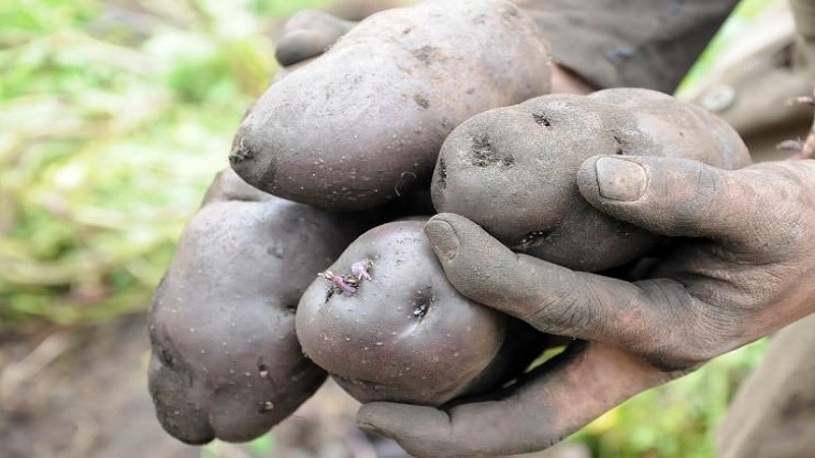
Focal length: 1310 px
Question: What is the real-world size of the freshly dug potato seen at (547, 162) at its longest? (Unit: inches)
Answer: 4.1 in

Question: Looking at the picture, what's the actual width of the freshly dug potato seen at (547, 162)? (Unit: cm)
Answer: 6.1 cm

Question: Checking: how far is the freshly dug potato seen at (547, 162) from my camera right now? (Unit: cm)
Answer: 44.0 cm

